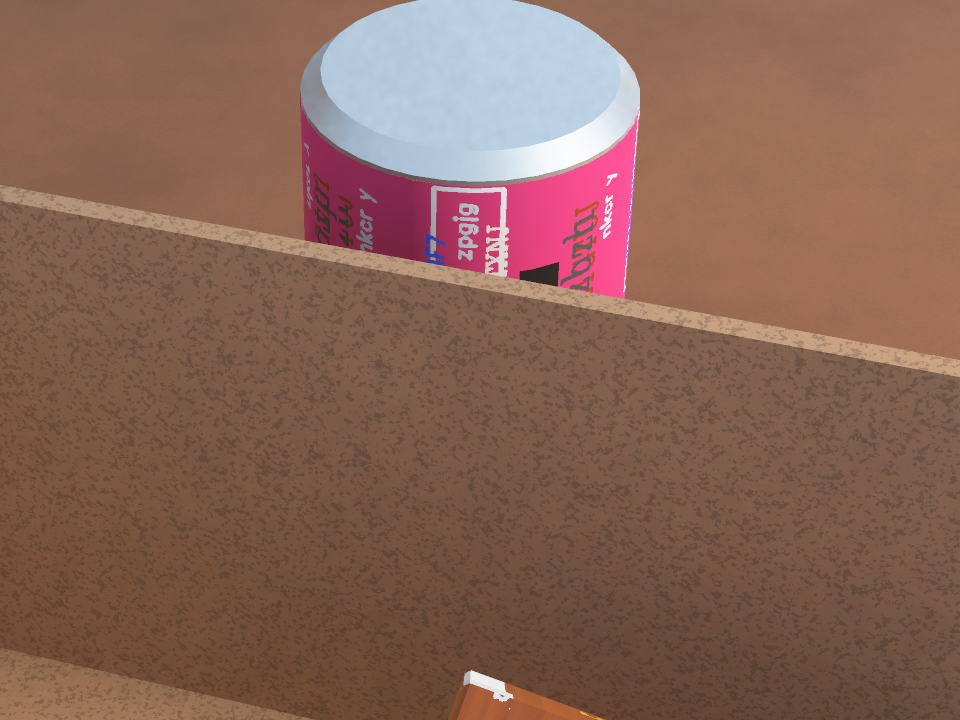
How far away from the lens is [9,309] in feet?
1.290

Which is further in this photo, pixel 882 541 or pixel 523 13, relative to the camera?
pixel 523 13

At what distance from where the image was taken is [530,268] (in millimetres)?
404

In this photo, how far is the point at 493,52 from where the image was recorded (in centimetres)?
41.8

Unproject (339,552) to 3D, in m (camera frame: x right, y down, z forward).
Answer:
(-0.027, 0.037, 0.408)

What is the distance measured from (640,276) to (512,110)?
17.3cm

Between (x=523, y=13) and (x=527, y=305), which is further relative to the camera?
(x=523, y=13)

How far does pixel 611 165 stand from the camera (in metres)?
0.404

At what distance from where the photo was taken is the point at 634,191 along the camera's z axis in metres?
0.601

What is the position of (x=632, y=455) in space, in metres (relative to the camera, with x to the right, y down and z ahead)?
(0.027, 0.017, 0.374)

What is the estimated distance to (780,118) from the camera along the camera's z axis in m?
0.633

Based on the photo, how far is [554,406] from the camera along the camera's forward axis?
37.2 centimetres

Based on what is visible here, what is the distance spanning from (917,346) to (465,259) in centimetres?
18.7

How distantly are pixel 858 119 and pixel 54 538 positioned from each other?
304 millimetres

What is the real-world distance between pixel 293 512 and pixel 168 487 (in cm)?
2.5

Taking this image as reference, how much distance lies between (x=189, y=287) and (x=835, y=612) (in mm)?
129

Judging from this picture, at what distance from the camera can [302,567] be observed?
16.27 inches

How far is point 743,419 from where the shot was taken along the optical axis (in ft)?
1.188

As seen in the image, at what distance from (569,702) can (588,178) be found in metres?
0.102

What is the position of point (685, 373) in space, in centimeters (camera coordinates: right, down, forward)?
(3.5, 0.2, 36.0)

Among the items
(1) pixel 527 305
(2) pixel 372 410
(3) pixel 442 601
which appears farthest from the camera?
(3) pixel 442 601

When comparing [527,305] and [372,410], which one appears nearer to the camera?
[527,305]

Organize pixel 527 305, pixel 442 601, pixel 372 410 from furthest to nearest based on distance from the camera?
pixel 442 601 → pixel 372 410 → pixel 527 305
